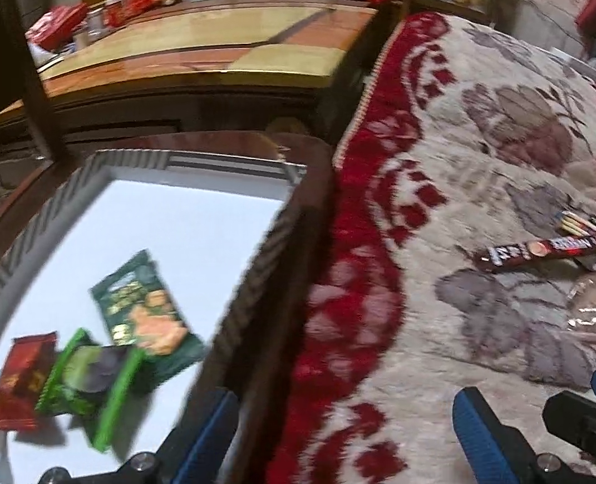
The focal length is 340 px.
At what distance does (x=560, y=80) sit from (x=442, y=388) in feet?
1.763

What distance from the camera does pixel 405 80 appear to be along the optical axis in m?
0.415

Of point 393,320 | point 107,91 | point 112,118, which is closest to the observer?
point 393,320

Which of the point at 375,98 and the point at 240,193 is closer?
the point at 240,193

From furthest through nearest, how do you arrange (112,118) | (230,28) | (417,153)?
(230,28) → (112,118) → (417,153)

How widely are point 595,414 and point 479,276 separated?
169 millimetres

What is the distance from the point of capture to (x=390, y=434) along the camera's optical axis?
16.3 cm

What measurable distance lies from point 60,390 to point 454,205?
1.076ft

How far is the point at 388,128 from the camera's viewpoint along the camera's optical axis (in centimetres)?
39.8

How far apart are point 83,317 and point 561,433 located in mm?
282

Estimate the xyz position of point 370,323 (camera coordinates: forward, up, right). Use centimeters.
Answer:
(20.4, -5.0, 4.5)

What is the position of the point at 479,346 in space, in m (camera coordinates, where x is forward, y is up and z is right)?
(0.179, -0.061, 0.110)

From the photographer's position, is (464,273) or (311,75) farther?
(311,75)

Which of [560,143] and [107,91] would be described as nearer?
[560,143]

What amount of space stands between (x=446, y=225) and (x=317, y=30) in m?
0.623

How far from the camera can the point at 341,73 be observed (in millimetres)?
523

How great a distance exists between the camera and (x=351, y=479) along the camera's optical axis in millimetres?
147

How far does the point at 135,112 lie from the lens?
1.960 feet

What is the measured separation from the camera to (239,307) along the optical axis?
17.6cm

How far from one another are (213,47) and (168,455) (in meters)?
0.698

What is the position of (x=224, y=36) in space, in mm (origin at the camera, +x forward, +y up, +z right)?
(648, 458, -174)

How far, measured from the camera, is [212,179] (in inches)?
10.98

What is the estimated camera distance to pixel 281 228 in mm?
221
